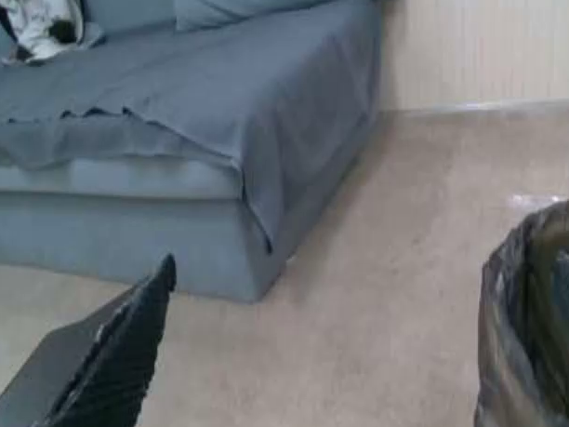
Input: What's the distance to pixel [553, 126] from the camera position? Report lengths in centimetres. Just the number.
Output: 116.6
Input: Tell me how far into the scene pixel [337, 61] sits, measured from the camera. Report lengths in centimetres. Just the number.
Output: 101.9
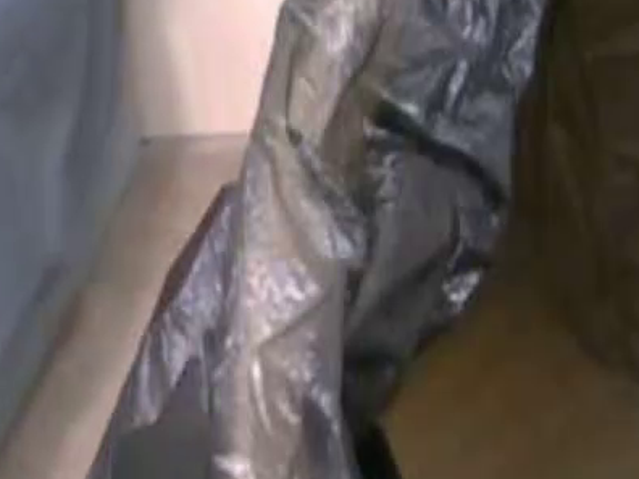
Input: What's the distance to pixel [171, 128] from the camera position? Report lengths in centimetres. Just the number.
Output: 106.7
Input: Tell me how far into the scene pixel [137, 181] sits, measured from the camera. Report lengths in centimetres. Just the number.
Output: 102.2
